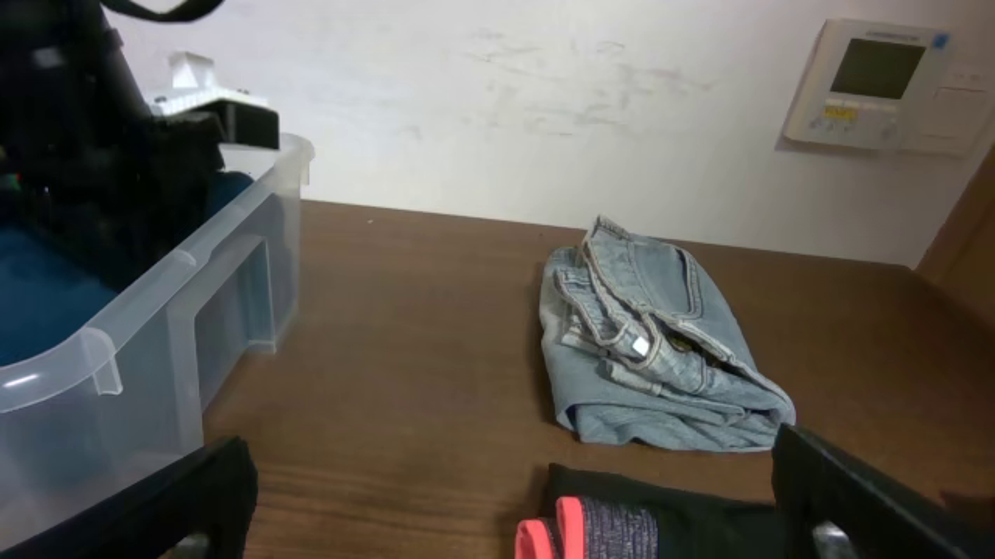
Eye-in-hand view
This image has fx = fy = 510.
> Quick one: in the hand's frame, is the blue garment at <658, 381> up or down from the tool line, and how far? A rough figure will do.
0.12 metres down
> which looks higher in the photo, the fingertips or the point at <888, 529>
the fingertips
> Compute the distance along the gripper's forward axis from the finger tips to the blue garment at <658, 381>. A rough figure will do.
roughly 0.19 metres
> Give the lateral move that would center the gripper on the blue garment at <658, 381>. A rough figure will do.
0.10 metres right
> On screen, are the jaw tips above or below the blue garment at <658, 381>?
below
